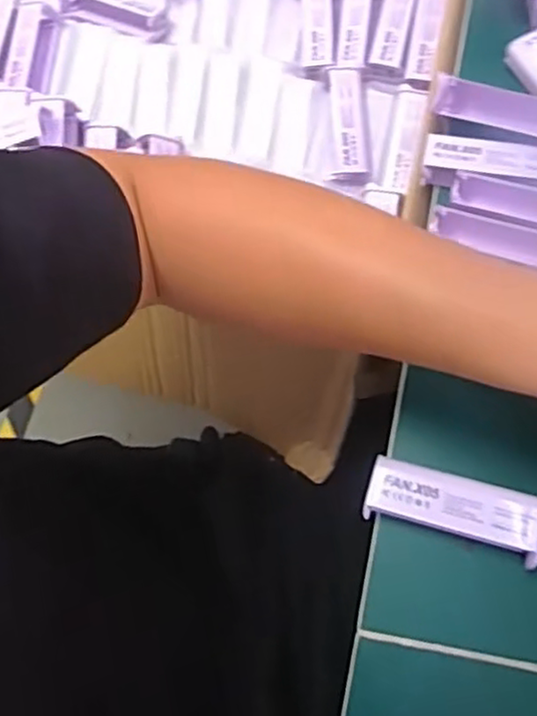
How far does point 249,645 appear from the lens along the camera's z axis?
52.4 cm

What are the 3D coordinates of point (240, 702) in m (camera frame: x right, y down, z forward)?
(-0.013, 0.226, 0.493)

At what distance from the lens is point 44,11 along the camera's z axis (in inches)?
25.50

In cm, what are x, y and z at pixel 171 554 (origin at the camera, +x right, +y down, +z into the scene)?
(-7.0, 15.1, 57.9)

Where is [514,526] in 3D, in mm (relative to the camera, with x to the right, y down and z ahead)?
(134, 89, 362)

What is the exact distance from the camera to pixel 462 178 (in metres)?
0.425

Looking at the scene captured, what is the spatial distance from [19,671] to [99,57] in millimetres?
530

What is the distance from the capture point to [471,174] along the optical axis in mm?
427

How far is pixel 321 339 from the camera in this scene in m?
0.336

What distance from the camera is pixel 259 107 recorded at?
0.626 metres

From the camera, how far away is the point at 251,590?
1.814 feet

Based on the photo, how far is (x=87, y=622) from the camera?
555 millimetres

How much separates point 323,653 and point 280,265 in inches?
12.18

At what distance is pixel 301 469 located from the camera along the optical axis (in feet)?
1.851
